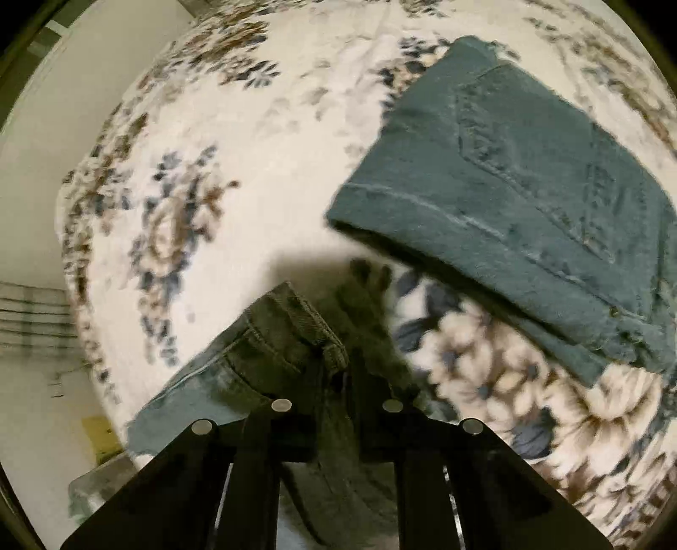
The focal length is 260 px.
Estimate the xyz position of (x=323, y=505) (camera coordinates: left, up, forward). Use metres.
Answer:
(0.009, -0.136, 0.119)

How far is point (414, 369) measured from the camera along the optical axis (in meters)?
0.14

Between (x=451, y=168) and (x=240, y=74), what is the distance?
0.27m

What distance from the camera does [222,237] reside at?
0.17 meters

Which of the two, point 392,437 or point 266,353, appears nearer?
point 392,437

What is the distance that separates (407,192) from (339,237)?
0.06 meters

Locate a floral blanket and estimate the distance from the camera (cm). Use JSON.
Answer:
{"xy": [237, 140], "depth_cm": 18.3}

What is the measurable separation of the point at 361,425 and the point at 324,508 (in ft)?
0.37

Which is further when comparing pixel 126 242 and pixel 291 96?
pixel 126 242

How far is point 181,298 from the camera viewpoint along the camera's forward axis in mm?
179

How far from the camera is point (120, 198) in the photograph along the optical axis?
9.68 inches

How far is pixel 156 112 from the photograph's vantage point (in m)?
0.27

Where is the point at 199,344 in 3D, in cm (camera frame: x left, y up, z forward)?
(10.1, -4.2, 16.9)

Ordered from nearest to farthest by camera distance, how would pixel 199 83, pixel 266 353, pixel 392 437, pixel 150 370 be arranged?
pixel 392 437 < pixel 266 353 < pixel 150 370 < pixel 199 83

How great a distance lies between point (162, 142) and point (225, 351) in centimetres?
27.5

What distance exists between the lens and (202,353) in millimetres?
164

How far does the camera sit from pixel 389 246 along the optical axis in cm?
14.8

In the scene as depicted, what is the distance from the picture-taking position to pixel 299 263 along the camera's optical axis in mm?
158
